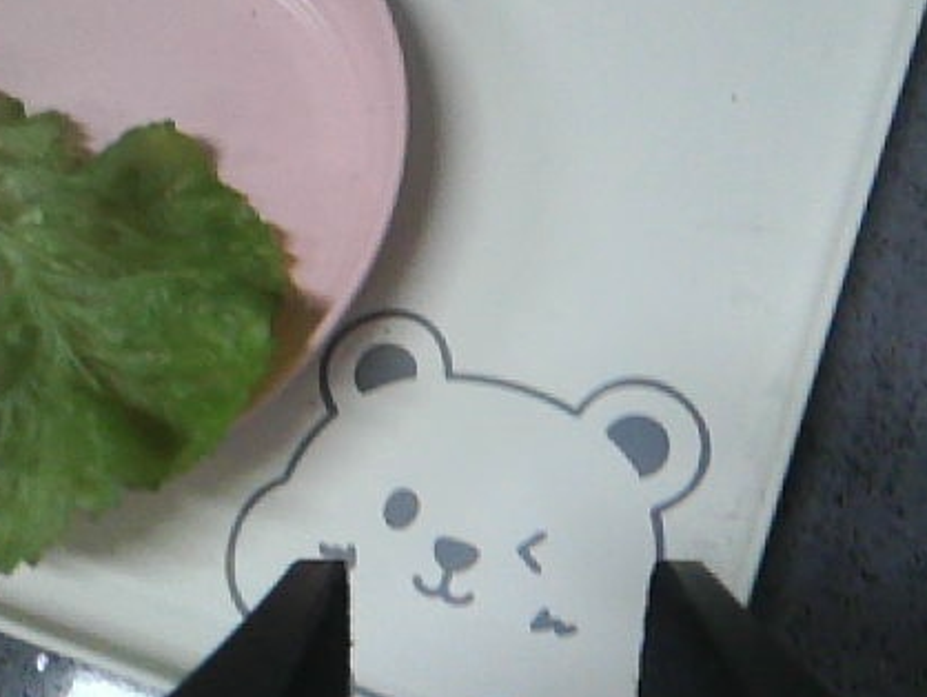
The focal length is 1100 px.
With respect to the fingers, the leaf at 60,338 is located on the left.
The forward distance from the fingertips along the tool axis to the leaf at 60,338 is 6.2 in.
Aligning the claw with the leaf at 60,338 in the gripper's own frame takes 4.2 in to the left and 0.8 in down.
